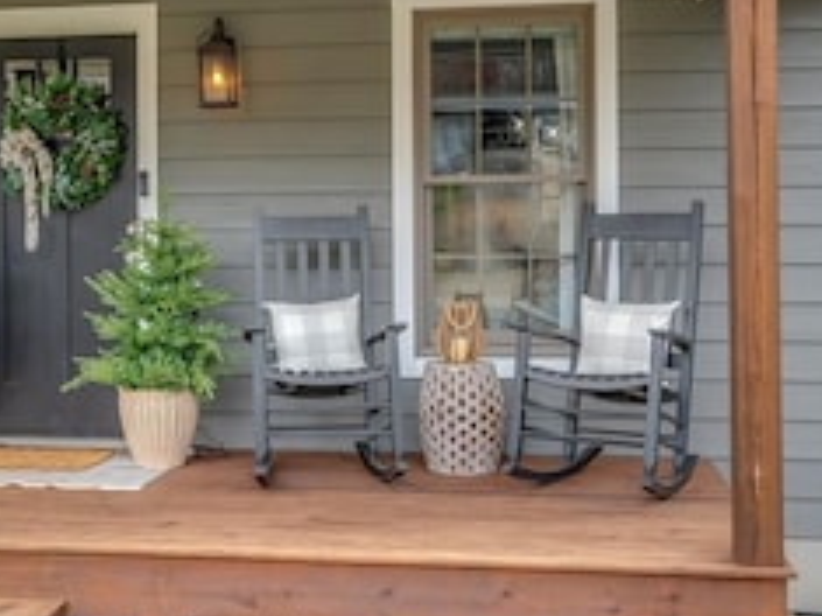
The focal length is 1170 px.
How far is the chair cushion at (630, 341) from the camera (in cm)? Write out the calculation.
Edge pixels: (579, 326), (674, 326)
Physical size ≈ 34.8 cm
Size in the image = 674 − 579 = 95 px
Distance = focal length × physical size ÷ size in the image = 1170 × 34.8 ÷ 95 = 428.6 cm
